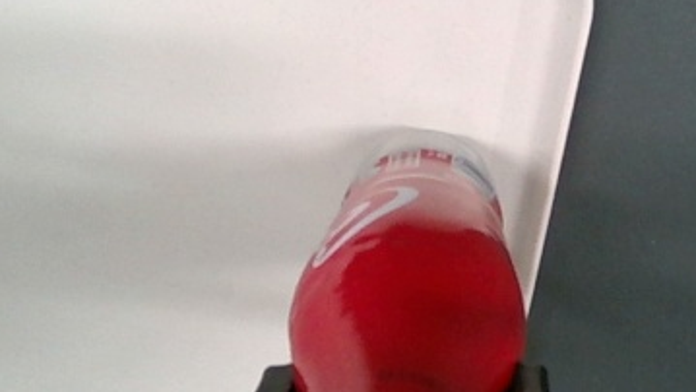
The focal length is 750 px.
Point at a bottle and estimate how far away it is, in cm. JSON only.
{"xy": [396, 332], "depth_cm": 13.3}
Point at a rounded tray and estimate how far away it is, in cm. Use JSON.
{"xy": [105, 70], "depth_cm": 27.7}
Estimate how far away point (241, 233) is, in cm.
29.4
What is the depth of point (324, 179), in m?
0.287
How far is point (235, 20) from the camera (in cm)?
27.1
